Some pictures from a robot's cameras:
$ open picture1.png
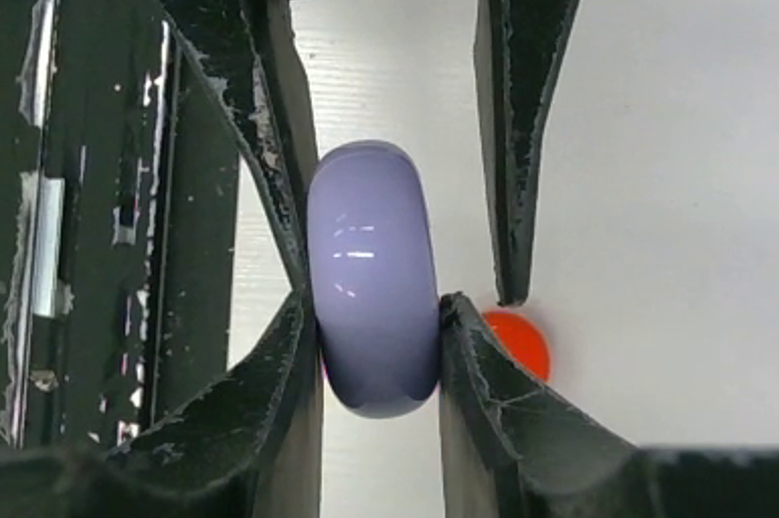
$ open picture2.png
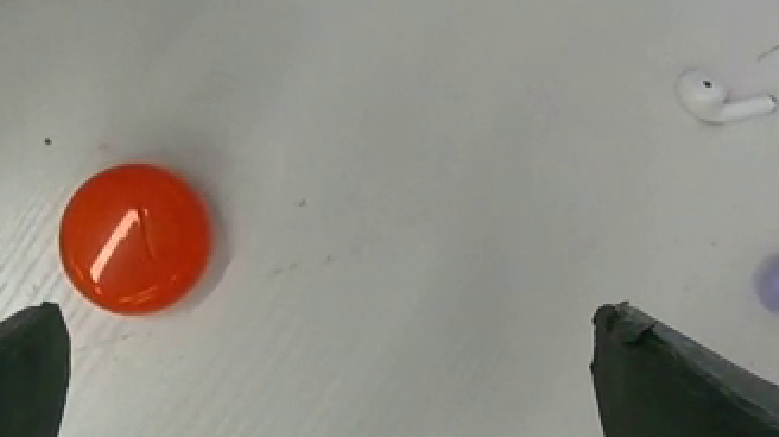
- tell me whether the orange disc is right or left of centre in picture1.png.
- right
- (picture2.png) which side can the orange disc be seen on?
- left
